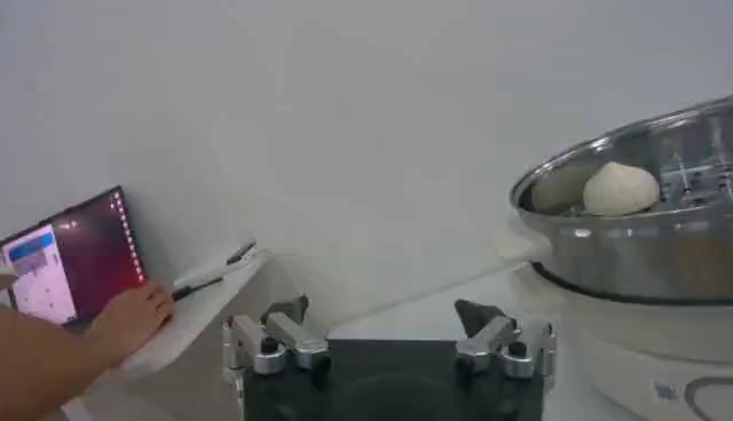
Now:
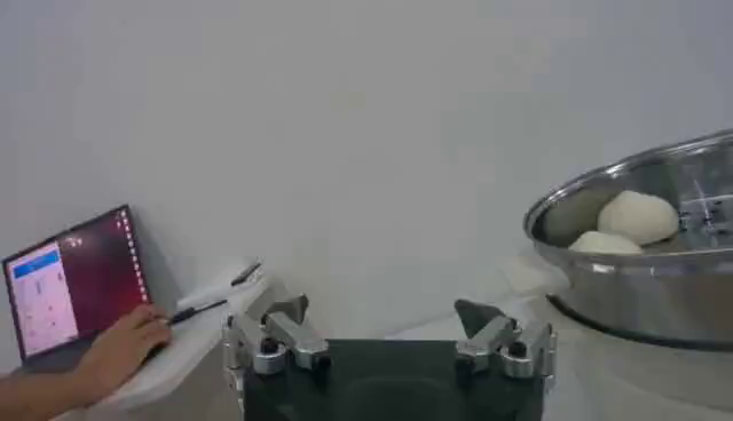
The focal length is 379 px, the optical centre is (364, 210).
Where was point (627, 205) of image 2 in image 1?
[611, 176]
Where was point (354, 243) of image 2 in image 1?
[347, 220]
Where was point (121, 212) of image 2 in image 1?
[115, 193]
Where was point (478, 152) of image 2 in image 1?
[468, 129]
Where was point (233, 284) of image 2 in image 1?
[228, 262]
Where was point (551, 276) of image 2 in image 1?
[535, 243]
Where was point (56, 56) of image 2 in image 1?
[40, 35]
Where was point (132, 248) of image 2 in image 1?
[126, 230]
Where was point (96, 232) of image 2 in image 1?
[90, 214]
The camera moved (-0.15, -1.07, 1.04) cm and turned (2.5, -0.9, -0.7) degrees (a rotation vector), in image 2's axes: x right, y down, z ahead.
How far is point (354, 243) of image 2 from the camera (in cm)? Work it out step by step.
Same point in image 1: (347, 220)
Lens distortion: small
With the camera's turn undone = (347, 220) rotated by (-2.5, 0.9, 0.7) degrees = (353, 236)
Disparity in y = 236 - 243 = -7 px, too small to triangulate
Depth ≈ 73.9 cm
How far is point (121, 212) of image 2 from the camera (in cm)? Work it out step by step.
Same point in image 1: (115, 193)
Lens distortion: small
With the camera's turn undone = (115, 193) rotated by (-2.5, 0.9, 0.7) degrees = (124, 207)
Disparity in y = 207 - 212 = -5 px, too small to triangulate
Depth ≈ 78.8 cm
